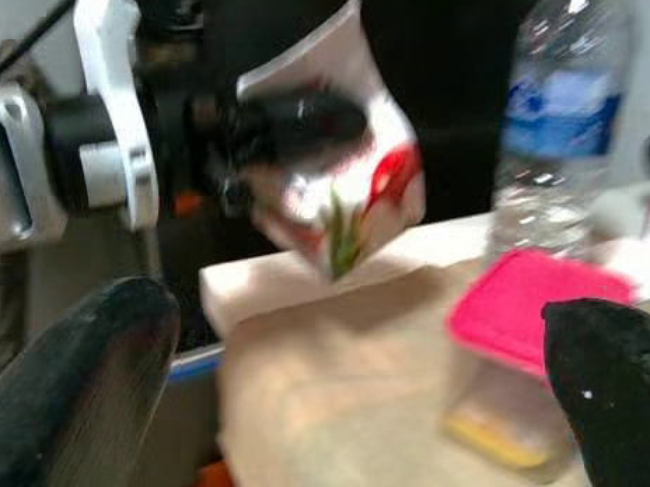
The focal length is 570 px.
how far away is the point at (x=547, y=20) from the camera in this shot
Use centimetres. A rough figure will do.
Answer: 31
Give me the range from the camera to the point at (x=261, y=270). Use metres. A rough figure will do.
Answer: 0.41
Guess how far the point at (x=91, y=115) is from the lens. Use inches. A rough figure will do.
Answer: 8
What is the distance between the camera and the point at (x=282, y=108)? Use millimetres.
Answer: 227
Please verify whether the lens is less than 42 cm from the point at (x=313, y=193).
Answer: yes
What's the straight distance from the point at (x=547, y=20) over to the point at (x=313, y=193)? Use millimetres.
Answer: 166
